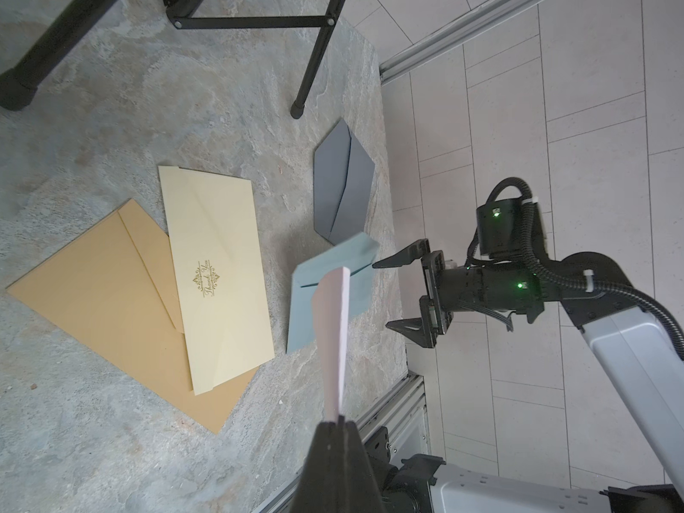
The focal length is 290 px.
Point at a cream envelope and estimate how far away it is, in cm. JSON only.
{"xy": [210, 201], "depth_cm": 32.0}
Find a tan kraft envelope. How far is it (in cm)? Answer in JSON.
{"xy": [104, 287], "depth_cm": 24.4}
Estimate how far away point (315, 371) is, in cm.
44.0
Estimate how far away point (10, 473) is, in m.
0.198
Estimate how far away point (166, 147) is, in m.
0.288
